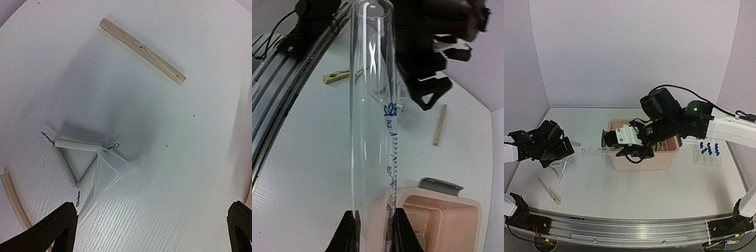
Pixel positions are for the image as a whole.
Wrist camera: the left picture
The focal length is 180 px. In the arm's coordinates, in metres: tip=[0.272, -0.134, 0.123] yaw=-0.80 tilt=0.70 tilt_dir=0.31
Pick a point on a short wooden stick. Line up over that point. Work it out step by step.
Short wooden stick: at (142, 51)
Going straight down, the gripper lands at: (116, 183)
Error right in the image ≈ 0.028 m
Error up in the image ≈ 0.179 m
Image right, in the arm's axes = (cos(yaw), sin(yaw)) = (cos(-0.80), sin(-0.80)) = (0.697, -0.717)
Image up, in the arm's axes = (-sin(yaw), cos(yaw)) = (0.717, 0.697)
Move = error right × image right + error up × image up = 0.028 × (0.697, -0.717) + 0.179 × (0.717, 0.697) = (0.148, 0.105) m
Target = tip + move = (0.272, -0.134) + (0.148, 0.105) = (0.420, -0.029) m
Distance to move = √(0.148² + 0.105²) = 0.181 m
Lined up before the move (within 0.02 m)? 0.181 ≥ 0.02, so no
